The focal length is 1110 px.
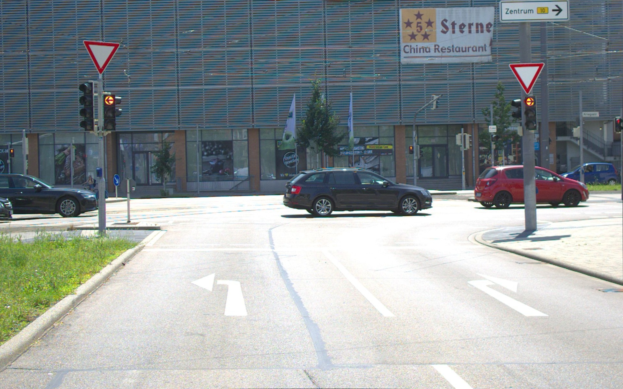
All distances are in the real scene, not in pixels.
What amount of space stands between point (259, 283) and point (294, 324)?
13.8 ft

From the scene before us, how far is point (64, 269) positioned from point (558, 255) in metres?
8.64

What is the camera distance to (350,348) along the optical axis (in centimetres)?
999

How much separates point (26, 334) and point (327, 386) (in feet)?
11.0

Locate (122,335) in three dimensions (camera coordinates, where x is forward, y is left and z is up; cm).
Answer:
(1058, 178, -137)

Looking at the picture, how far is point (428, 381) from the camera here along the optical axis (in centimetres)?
828

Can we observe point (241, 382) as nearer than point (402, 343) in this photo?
Yes

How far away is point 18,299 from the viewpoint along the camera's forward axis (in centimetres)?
1222

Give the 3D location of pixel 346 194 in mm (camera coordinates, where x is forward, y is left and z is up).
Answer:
(33786, -1124, -100)

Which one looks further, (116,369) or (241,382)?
(116,369)

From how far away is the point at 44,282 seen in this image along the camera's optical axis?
1347 centimetres

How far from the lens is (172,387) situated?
803cm

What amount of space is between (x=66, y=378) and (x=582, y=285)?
8.77 metres

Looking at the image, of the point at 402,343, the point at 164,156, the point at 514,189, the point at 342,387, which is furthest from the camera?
the point at 164,156

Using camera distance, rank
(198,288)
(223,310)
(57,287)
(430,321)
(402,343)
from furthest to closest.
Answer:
1. (198,288)
2. (57,287)
3. (223,310)
4. (430,321)
5. (402,343)

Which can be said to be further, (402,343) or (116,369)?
(402,343)

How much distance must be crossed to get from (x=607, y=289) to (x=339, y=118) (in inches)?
2308

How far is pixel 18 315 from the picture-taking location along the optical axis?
10.8 m

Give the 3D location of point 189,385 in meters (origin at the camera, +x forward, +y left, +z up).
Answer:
(8.08, 0.87, -1.41)

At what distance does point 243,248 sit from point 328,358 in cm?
1278

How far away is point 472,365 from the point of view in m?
8.95

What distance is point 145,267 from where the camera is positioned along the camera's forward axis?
1806 centimetres

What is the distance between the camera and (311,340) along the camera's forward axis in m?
10.4
